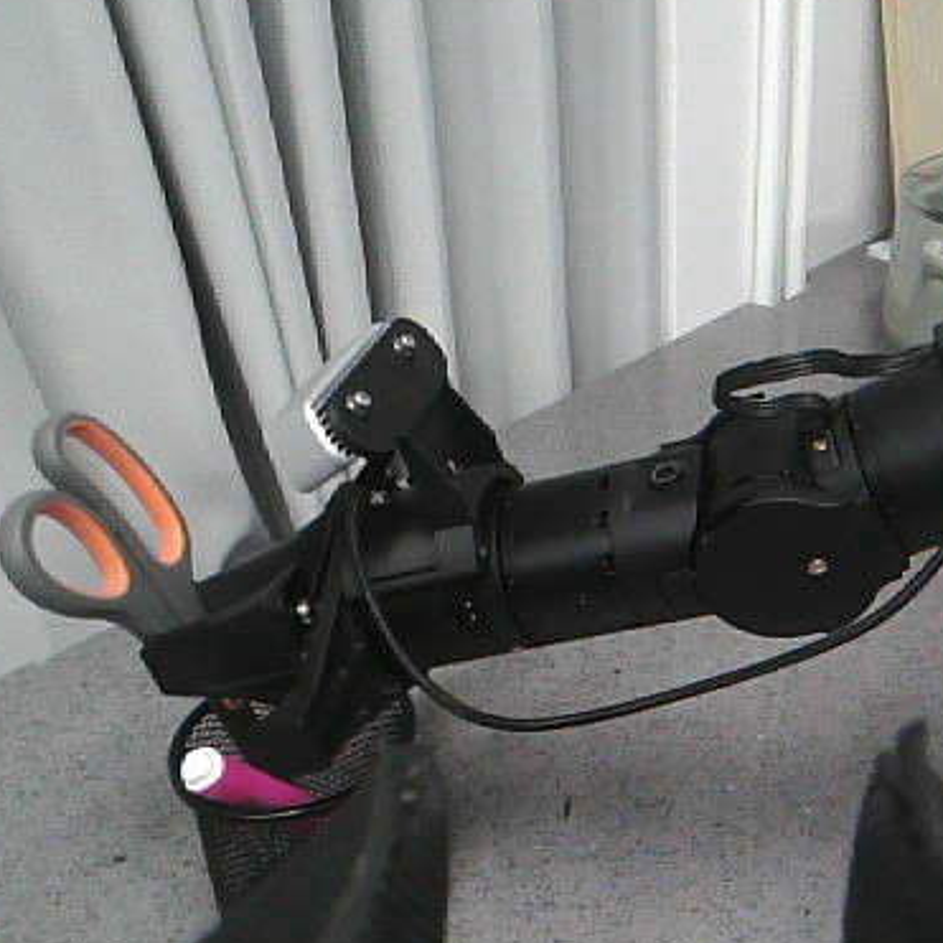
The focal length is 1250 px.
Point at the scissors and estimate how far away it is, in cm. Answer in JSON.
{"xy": [151, 596], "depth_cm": 42.8}
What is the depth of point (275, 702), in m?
0.420
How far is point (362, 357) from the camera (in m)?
0.369
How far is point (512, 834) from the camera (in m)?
0.552
